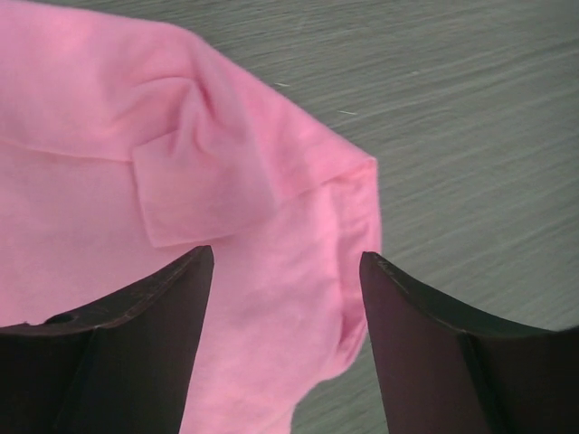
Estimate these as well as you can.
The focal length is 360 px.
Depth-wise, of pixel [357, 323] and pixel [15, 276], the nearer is pixel [15, 276].
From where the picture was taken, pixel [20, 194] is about 0.182 metres away.
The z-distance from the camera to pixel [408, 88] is 0.248 metres.
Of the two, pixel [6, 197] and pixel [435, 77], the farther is pixel [435, 77].
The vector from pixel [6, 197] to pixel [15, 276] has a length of 0.042 metres.
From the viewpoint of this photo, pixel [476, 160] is 0.275 metres away.
